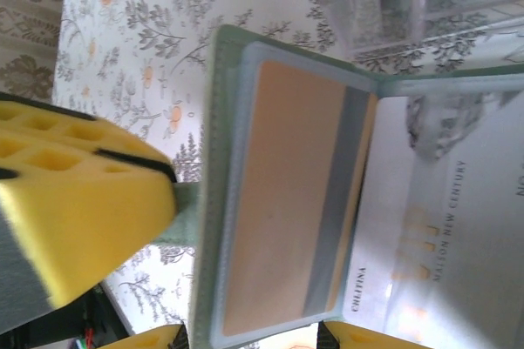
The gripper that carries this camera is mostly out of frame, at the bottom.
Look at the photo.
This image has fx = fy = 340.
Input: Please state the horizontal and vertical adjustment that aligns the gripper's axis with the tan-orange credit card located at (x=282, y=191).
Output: Right by 9mm / up by 32mm.
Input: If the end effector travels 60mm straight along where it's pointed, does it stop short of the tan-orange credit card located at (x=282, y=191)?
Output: No.
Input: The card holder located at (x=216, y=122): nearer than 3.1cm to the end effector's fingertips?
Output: No.
